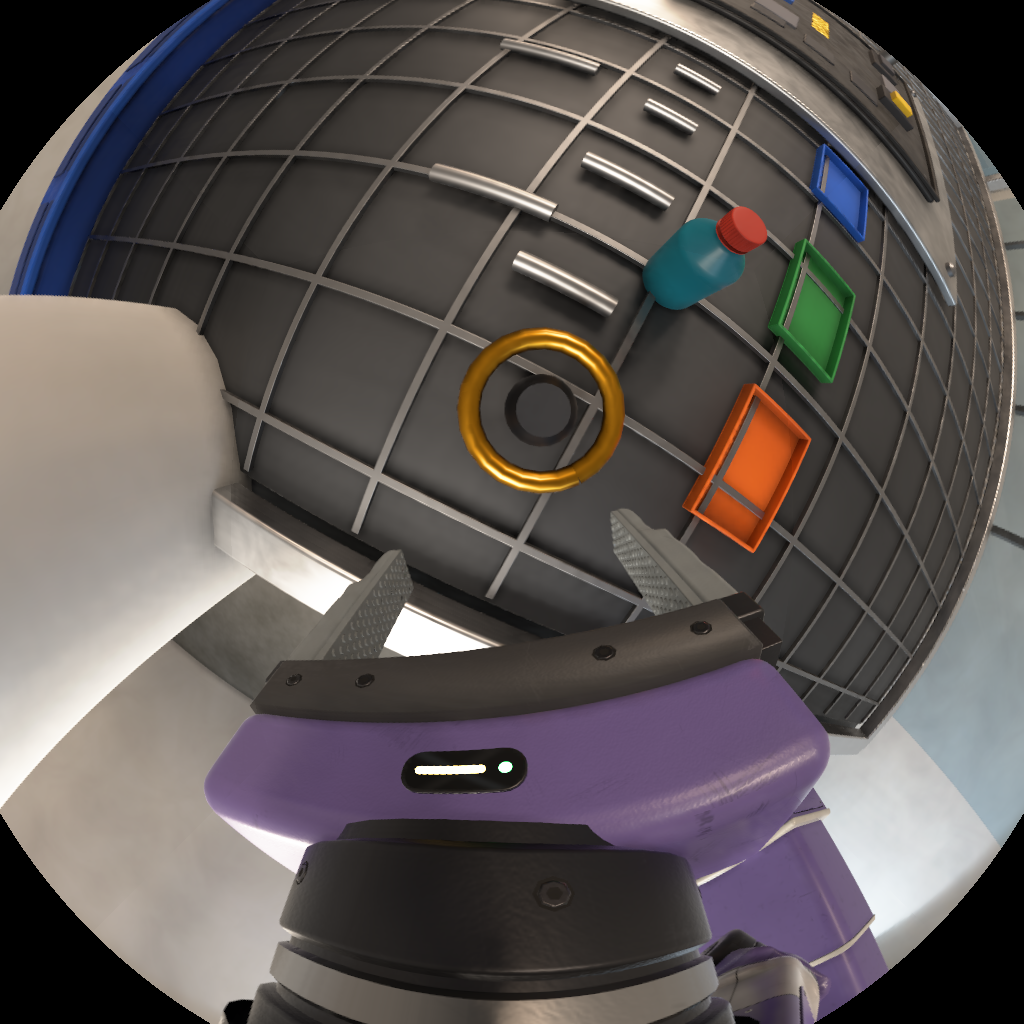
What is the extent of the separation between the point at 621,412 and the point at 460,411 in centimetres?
10.8

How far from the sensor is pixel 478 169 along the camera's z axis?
22.5 centimetres

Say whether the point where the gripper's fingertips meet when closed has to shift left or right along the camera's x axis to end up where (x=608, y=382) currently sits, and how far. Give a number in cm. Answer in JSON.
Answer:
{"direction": "right", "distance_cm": 6.6}

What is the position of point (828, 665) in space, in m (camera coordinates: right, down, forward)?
(0.513, 0.249, 0.380)

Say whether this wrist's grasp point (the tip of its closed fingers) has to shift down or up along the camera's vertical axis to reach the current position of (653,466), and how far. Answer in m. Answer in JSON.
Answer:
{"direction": "up", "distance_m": 0.062}

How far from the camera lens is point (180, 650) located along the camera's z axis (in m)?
1.316

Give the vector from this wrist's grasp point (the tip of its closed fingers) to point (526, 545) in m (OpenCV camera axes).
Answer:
(0.015, 0.009, 0.130)

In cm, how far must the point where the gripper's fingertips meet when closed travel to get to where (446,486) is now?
14.2

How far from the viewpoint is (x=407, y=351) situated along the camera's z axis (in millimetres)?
276

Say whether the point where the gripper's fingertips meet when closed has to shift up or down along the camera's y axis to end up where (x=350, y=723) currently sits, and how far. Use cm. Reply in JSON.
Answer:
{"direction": "down", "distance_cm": 1.9}

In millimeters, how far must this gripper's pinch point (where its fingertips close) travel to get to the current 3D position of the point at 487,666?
118

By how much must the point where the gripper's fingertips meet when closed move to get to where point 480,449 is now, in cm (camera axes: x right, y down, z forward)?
(-1.9, -6.2, 4.9)

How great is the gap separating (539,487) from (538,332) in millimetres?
104

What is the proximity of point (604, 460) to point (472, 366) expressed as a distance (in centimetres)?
10.8

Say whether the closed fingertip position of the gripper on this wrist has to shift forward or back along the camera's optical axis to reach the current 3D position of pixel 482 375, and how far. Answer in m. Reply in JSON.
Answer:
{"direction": "forward", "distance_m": 0.036}

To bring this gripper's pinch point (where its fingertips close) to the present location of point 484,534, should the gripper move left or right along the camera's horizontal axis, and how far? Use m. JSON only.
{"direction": "left", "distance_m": 0.023}

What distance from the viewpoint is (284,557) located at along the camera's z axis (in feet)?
0.915

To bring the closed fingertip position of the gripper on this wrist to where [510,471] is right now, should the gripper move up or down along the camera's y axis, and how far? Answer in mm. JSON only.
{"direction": "up", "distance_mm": 48}

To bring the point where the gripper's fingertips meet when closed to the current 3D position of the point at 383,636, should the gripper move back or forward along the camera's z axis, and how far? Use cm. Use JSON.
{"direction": "back", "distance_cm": 4.5}

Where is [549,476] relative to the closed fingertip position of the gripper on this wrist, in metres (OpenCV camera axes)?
(0.027, -0.045, 0.055)
